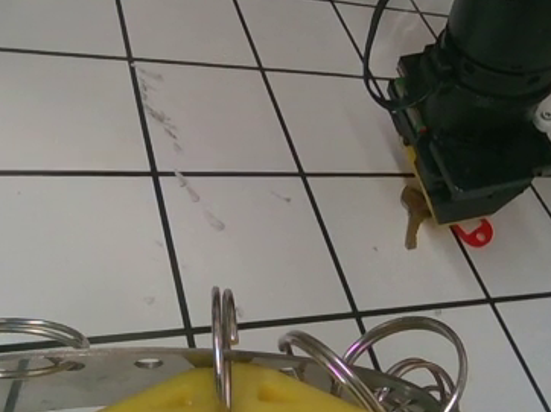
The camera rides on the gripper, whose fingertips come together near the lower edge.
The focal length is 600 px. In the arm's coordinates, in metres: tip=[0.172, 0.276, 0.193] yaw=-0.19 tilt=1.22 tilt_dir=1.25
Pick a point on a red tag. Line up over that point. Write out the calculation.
Red tag: at (481, 234)
Going straight down, the gripper lands: below the image
Gap right in the image: about 0.245 m
Gap up in the image: about 0.206 m
Image right, in the arm's axes = (cos(yaw), sin(yaw)) = (cos(-0.19), sin(-0.19)) = (0.982, -0.189)
Image up, in the arm's axes = (-sin(yaw), cos(yaw)) = (0.189, 0.982)
Move = gap right * image right + gap up * image up = 0.245 * (0.982, -0.189) + 0.206 * (0.189, 0.982) = (0.280, 0.156) m
New position = tip + move = (0.172, 0.276) + (0.280, 0.156) = (0.452, 0.432) m
Distance to move = sqrt(0.280^2 + 0.156^2) = 0.321 m
Already lined up (within 0.02 m)? 0.321 >= 0.02, so no
